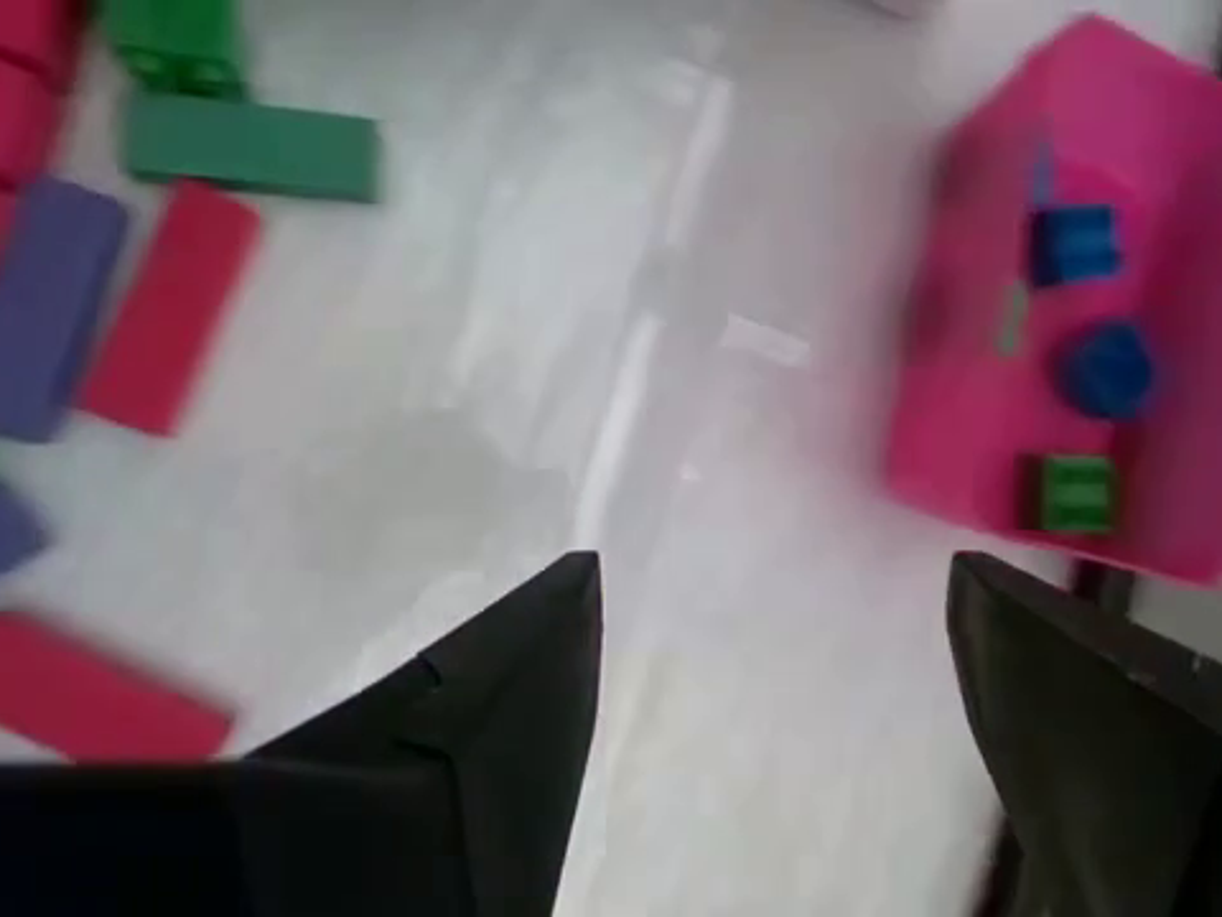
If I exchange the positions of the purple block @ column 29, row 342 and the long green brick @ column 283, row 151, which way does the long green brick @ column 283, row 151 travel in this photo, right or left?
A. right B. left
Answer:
B
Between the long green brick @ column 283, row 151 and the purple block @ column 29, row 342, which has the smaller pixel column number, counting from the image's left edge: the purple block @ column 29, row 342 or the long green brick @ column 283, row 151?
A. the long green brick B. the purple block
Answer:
B
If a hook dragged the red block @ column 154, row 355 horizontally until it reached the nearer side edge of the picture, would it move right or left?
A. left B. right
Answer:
A
